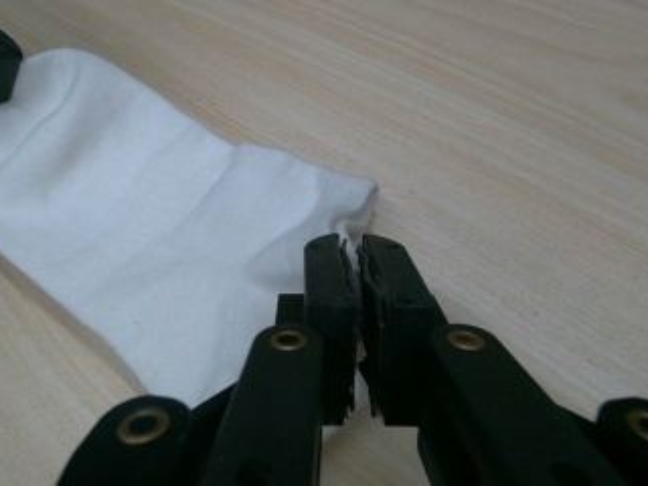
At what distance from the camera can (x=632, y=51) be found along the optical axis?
0.573 feet

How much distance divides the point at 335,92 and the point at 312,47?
2.9 centimetres

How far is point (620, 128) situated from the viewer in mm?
159

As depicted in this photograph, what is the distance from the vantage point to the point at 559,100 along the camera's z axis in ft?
0.548

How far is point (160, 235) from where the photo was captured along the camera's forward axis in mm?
151

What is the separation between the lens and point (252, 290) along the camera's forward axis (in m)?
0.124

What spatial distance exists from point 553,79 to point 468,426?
0.526ft

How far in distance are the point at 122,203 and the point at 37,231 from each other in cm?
3.2

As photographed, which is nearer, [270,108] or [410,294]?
[410,294]

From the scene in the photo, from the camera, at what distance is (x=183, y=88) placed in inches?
7.42

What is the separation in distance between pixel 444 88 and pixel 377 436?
130mm

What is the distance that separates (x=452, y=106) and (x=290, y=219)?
82 millimetres

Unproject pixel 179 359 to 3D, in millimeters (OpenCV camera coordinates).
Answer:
(-37, 30, 112)

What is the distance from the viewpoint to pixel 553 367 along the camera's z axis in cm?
12.5

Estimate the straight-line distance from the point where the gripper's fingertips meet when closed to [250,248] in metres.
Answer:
0.036

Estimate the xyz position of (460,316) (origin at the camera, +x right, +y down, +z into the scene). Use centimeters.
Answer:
(4.1, 2.2, 13.4)

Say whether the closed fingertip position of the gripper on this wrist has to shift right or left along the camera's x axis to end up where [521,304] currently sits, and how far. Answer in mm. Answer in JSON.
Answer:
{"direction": "right", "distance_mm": 54}

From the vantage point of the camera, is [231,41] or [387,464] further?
[231,41]

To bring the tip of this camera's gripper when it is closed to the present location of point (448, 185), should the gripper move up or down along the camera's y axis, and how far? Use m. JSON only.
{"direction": "up", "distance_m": 0.027}

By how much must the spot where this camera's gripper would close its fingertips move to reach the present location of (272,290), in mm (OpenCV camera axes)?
(-20, 7, 10)

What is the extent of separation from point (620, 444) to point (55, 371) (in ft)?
0.486

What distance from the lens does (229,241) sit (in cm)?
13.9

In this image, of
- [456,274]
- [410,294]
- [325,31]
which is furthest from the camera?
[325,31]

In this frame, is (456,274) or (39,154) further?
(39,154)

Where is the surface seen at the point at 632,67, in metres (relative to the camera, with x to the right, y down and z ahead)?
(0.118, -0.067, 0.171)

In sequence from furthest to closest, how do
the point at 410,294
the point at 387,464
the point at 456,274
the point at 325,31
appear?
the point at 325,31, the point at 456,274, the point at 387,464, the point at 410,294

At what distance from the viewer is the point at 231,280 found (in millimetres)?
128
